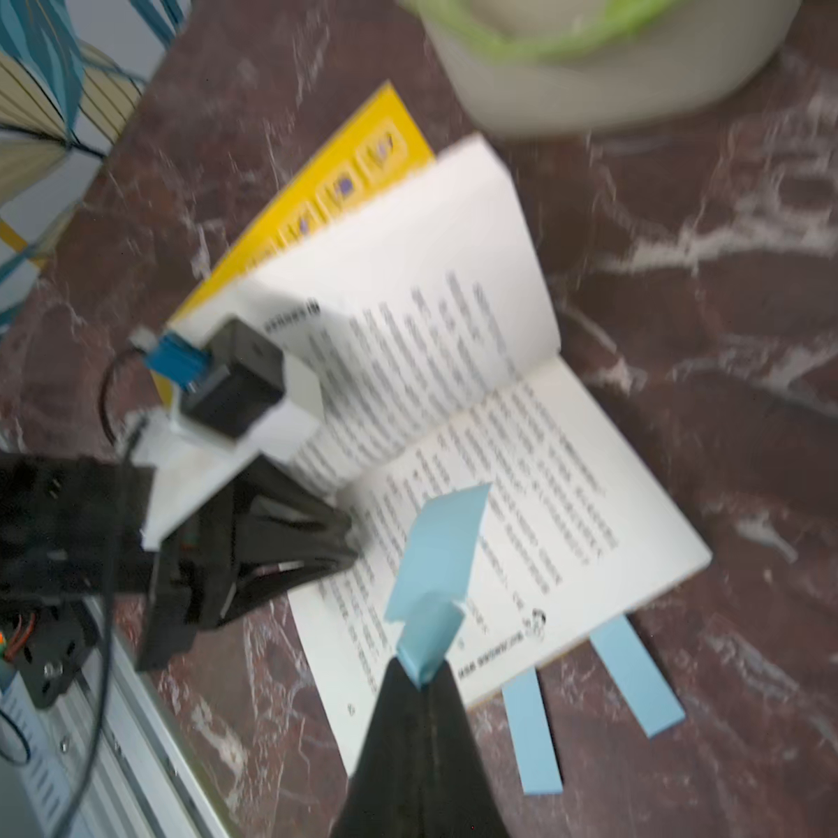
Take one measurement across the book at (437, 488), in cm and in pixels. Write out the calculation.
Real size ≈ 21.6 cm
Edge pixels: (304, 238), (532, 667)
Apparent size = √((532 − 304)² + (667 − 238)²) = 486 px
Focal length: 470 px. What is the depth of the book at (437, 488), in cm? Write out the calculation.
Distance from the camera = focal length × real size / apparent size = 470 × 21.6 / 486 = 20.9 cm
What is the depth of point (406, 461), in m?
0.276
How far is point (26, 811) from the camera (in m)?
0.354
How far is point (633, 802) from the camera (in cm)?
21.5
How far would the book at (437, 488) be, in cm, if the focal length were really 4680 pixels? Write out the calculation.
Distance from the camera = focal length × real size / apparent size = 4680 × 21.6 / 486 = 208.0 cm
